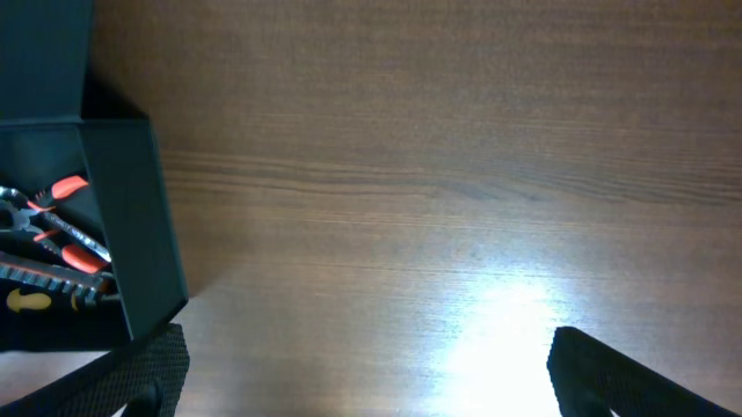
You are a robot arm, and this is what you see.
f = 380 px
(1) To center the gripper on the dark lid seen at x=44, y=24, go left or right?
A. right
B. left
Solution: B. left
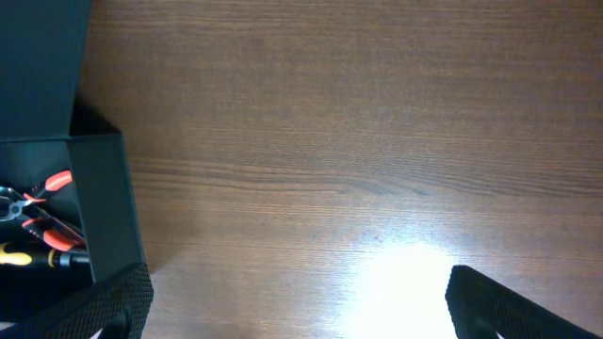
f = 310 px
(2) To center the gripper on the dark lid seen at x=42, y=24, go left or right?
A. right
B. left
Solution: B. left
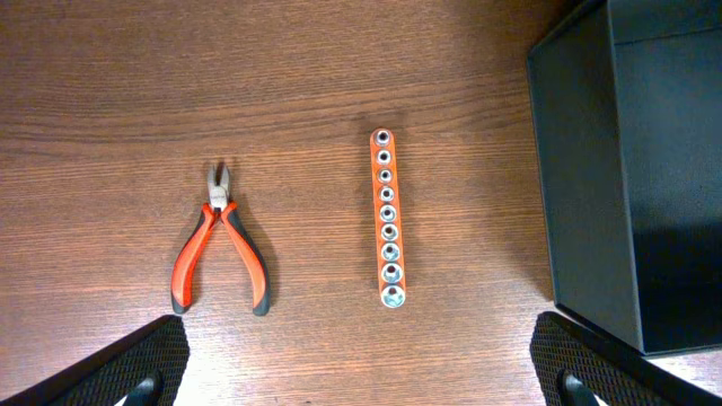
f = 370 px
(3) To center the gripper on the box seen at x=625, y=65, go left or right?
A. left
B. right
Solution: B. right
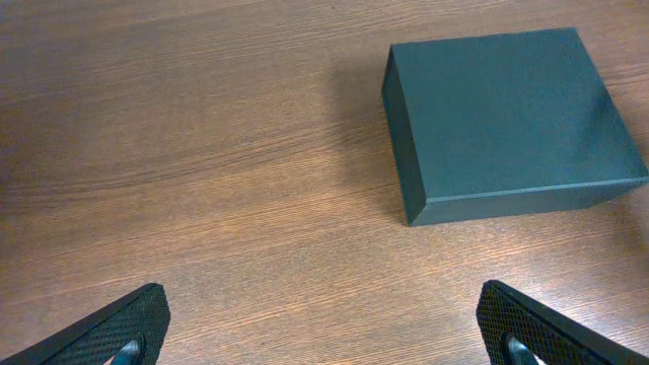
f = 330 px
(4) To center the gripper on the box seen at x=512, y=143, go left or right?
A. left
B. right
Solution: B. right
